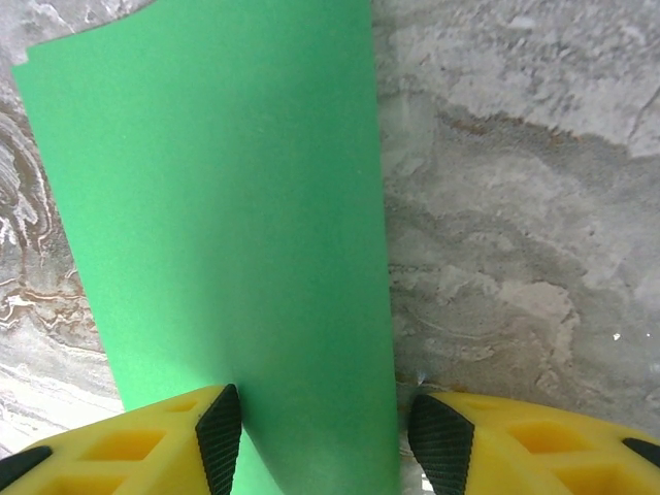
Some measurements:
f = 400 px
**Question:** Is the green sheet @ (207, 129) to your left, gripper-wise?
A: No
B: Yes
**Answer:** B

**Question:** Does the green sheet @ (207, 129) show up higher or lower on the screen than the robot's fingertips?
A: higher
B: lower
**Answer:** A

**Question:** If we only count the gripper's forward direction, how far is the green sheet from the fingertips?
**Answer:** 0.015 meters

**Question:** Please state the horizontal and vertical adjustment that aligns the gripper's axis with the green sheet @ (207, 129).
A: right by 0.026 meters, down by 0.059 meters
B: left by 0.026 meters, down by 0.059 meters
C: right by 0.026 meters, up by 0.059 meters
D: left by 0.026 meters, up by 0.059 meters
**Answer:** D

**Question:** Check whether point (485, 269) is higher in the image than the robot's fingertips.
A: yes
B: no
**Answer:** A

